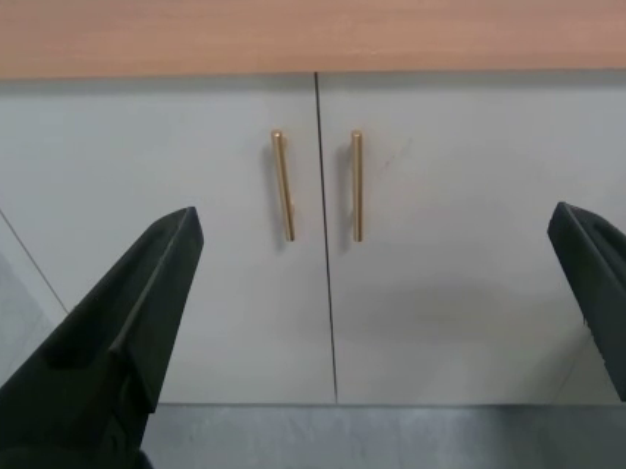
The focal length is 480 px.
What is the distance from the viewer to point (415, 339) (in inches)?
31.00

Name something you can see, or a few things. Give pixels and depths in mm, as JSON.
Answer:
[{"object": "cabinet doors", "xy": [314, 266], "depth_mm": 673}]

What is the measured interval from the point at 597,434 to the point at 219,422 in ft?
2.647

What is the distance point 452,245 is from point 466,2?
0.297 metres

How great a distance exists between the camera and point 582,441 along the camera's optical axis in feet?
3.157

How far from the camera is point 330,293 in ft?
2.340

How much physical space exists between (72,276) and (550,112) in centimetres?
65.4

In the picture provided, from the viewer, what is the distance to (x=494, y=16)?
520mm

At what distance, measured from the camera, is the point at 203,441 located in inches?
40.75

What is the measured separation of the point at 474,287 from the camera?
27.17 inches

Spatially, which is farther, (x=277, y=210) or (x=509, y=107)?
(x=277, y=210)

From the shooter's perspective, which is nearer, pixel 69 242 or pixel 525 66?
pixel 525 66

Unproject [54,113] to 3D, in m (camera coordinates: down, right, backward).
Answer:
(-0.126, -0.269, -0.522)

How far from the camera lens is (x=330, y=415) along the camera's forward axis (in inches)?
41.57

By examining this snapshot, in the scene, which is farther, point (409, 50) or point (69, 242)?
point (69, 242)

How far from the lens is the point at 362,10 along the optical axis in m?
0.548

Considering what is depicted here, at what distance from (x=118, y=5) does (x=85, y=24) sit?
0.225ft

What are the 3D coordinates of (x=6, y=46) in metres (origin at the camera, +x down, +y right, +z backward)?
(-0.191, -0.310, -0.509)
